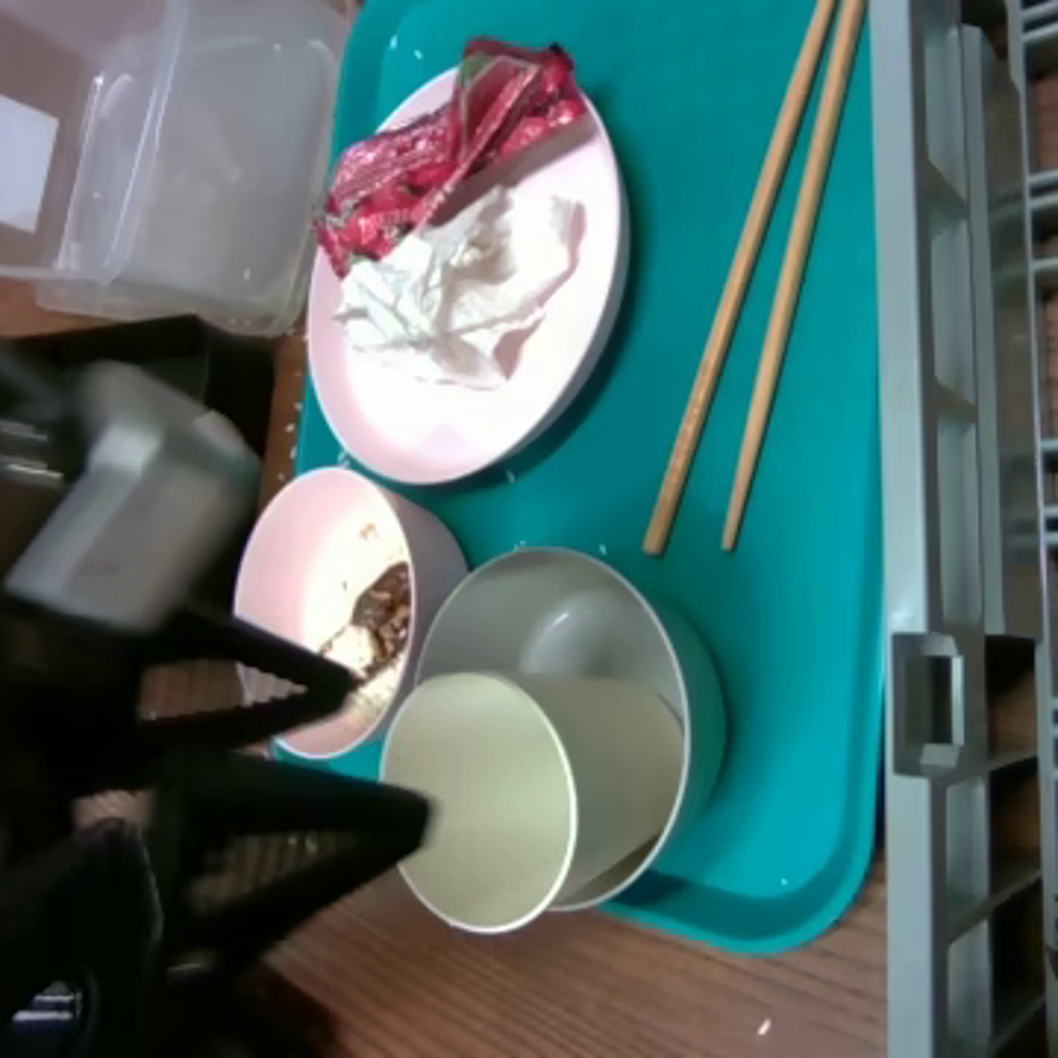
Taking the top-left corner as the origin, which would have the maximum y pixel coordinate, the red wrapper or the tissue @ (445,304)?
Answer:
The tissue.
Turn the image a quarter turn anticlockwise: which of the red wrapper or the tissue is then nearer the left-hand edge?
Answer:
The red wrapper.
